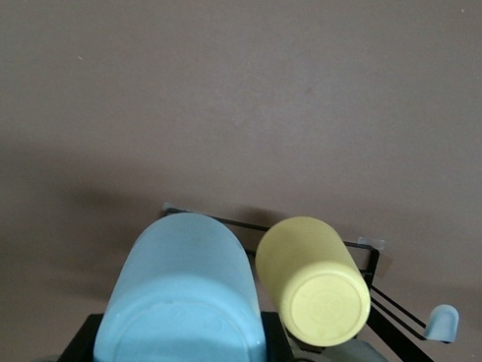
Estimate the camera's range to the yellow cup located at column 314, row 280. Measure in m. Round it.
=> 0.23m
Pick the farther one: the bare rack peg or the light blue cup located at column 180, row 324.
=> The bare rack peg
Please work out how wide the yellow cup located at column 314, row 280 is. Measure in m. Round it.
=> 0.06m
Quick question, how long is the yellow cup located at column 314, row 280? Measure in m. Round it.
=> 0.10m
